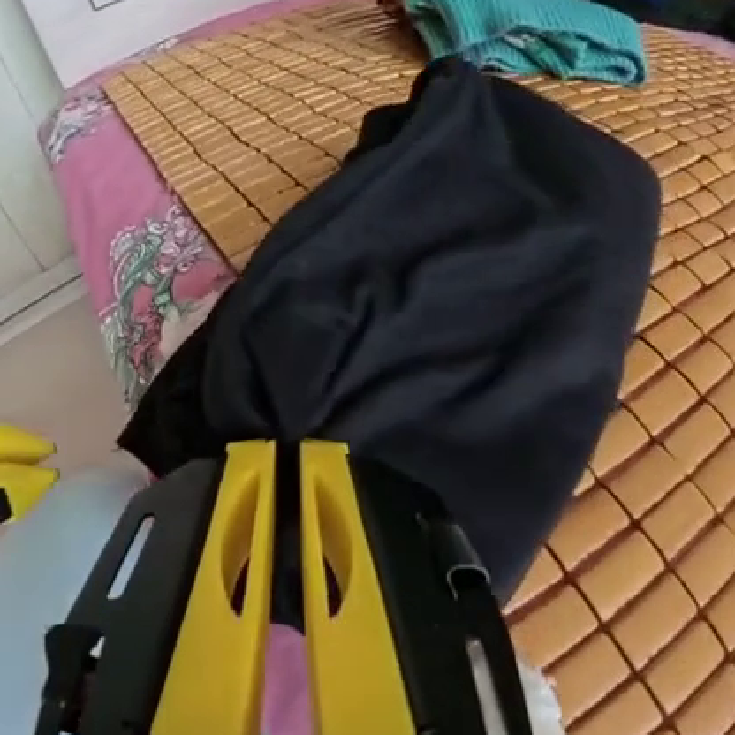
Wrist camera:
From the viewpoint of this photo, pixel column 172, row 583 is seven centimetres away.
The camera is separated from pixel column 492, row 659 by seven centimetres.
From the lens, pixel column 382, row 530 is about nine centimetres away.
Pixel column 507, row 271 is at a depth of eighteen centimetres.
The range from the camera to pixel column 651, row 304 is twenty-five centimetres.
